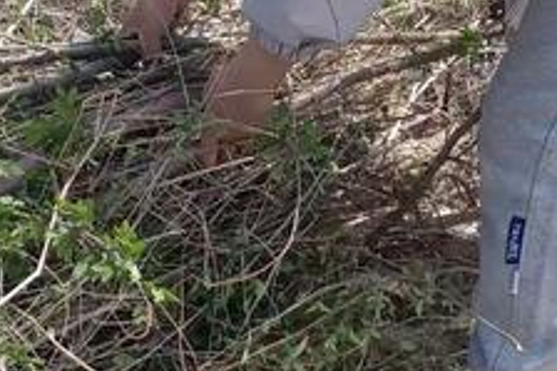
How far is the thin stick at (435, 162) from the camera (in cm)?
243.2
